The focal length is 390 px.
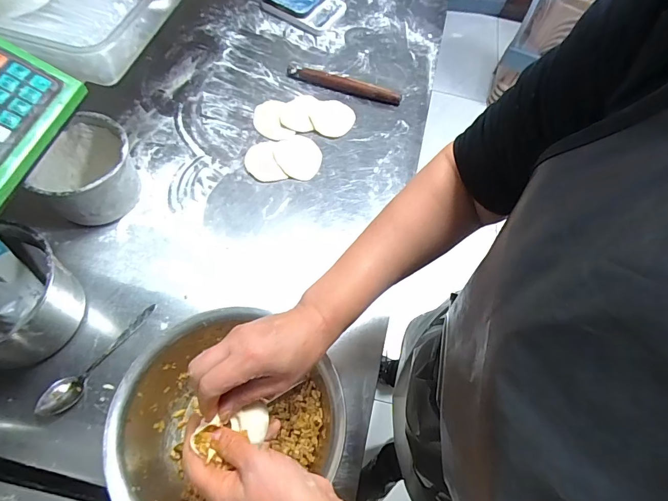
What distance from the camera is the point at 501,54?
7.164ft

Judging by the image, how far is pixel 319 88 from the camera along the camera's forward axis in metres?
0.85

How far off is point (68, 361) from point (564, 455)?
0.62m

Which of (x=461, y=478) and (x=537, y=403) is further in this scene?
(x=461, y=478)

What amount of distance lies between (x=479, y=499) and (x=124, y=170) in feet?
2.06

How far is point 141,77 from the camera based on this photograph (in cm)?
81.5

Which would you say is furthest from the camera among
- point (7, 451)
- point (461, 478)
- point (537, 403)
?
point (7, 451)

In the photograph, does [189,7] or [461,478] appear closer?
[461,478]

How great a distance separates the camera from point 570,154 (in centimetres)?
22.3

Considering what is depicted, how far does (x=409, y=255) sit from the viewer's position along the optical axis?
38.0 cm

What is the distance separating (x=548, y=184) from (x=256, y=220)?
531 mm

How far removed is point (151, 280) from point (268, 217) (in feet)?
0.72

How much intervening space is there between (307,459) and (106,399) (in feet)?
0.96

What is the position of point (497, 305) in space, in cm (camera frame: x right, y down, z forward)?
(10.3, 3.5, 24.4)

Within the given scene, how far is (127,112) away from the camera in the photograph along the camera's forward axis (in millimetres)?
772

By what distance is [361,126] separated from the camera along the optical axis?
81.3 centimetres

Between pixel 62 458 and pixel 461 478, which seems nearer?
pixel 461 478

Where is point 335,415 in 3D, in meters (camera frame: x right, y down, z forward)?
(0.002, 0.203, 0.477)

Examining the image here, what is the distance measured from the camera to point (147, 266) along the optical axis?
631mm

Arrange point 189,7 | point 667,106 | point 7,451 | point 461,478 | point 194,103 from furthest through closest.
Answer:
1. point 189,7
2. point 194,103
3. point 7,451
4. point 461,478
5. point 667,106

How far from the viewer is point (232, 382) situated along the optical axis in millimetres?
321

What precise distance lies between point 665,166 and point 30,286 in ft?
2.22

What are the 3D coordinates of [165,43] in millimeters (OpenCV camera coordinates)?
(-377, -463, 866)
